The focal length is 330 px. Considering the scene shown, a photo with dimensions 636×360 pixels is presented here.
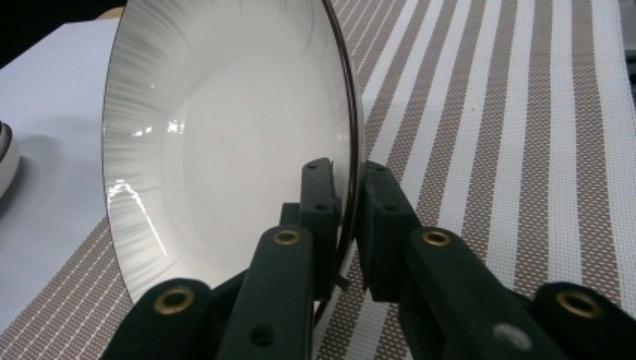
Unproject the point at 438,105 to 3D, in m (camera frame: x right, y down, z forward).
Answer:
(0.075, -0.046, 0.202)

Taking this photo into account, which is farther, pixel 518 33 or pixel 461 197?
pixel 518 33

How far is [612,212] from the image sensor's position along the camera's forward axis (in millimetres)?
137

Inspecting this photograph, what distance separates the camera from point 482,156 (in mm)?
171

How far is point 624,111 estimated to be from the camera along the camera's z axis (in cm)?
16.5

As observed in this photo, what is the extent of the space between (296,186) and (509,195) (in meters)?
0.10

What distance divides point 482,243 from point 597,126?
0.09 metres

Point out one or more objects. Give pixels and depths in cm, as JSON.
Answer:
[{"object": "plate", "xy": [227, 135], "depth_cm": 16.3}]

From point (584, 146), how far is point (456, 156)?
5.9cm

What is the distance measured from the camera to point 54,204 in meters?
0.26

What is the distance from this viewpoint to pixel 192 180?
0.18 meters

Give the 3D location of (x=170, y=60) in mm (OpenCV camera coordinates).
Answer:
(-78, -63, 172)

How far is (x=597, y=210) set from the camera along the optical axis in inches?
5.47

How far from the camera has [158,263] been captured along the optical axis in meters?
0.17

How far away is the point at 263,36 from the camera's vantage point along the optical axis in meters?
0.13

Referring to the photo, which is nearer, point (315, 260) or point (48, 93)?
point (315, 260)

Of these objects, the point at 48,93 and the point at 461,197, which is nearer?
the point at 461,197

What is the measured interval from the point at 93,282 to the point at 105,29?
1.605 ft
